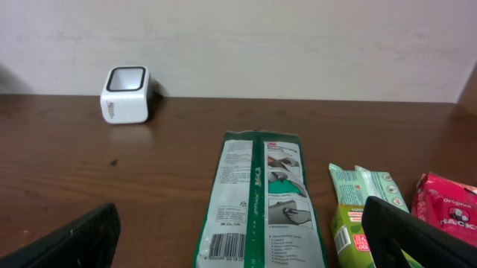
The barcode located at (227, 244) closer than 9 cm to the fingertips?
No.
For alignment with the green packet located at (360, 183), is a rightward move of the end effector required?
Yes.
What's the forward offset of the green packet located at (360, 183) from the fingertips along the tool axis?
192 mm.
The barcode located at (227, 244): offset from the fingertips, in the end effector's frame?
Left: 10 mm, down: 140 mm, forward: 109 mm.
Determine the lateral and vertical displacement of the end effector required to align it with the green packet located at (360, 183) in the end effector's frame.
Right: 163 mm, down: 123 mm.
